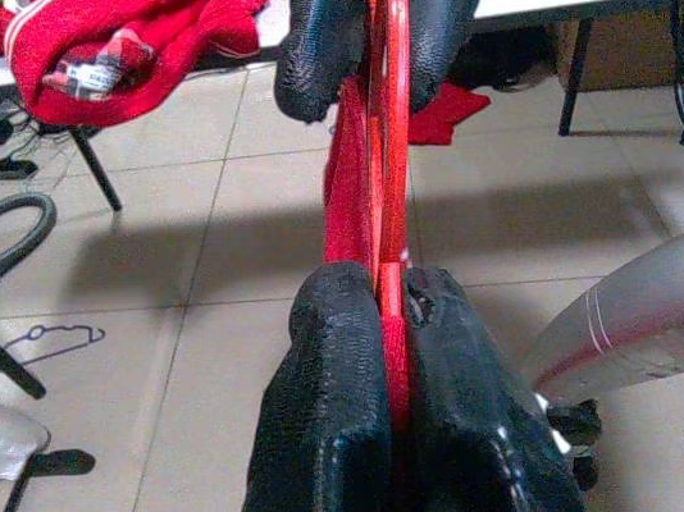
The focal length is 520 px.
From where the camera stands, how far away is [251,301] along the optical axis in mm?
1170

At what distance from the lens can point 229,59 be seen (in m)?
0.506

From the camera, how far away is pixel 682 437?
2.892 feet

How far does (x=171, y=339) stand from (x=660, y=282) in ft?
3.153

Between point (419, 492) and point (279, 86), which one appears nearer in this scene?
point (419, 492)

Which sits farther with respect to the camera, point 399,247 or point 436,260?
point 436,260

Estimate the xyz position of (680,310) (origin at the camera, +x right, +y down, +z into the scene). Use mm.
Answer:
(258, 41, 395)

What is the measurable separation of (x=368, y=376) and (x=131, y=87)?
0.508 m

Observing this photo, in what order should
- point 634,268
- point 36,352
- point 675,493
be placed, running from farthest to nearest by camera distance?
point 36,352
point 675,493
point 634,268

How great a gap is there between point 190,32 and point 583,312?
1.477ft

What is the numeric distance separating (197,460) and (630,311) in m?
0.789

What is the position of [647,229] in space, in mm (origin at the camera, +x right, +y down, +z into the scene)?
(686, -59, 1162)

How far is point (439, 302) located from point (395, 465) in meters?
0.024

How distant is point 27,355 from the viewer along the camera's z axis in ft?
3.739

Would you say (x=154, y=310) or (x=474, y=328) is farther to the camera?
(x=154, y=310)

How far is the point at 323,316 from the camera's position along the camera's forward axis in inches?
2.76

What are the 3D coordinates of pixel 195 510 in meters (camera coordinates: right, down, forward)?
(-0.252, 0.436, 0.889)

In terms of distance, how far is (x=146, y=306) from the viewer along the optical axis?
1.187 metres

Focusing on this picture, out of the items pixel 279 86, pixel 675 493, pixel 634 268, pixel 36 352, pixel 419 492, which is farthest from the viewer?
pixel 36 352

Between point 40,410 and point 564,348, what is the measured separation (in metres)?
1.017

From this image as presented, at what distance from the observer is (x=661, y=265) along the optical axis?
1.345ft

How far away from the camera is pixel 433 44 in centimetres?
9.9

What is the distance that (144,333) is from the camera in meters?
1.140
